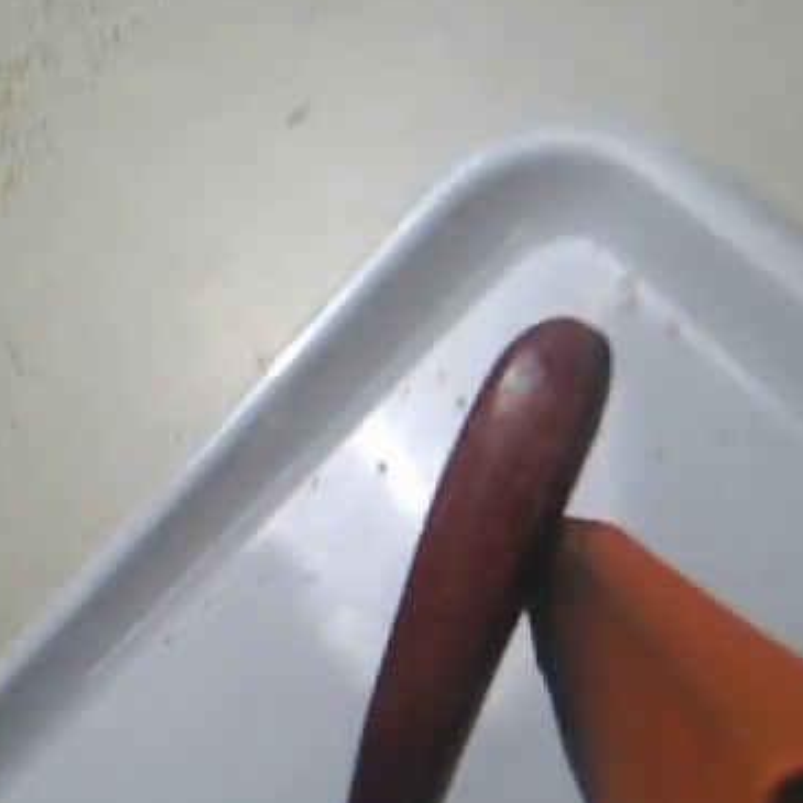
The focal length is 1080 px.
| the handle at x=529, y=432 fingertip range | 3.8 cm. |
